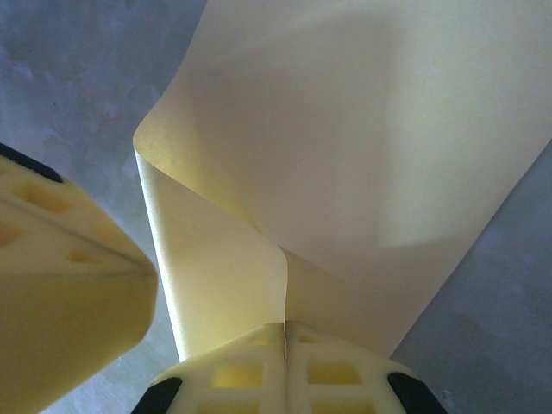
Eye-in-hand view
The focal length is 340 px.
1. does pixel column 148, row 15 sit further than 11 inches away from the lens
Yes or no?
no
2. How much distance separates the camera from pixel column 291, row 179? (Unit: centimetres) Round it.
Roughly 9 centimetres.
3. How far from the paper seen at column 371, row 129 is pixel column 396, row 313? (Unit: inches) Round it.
It comes to 2 inches.
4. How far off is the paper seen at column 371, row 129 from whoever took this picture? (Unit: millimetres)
It's about 83 millimetres away.
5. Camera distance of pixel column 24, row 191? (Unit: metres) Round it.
0.07 metres from the camera.
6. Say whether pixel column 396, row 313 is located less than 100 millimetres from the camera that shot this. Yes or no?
yes
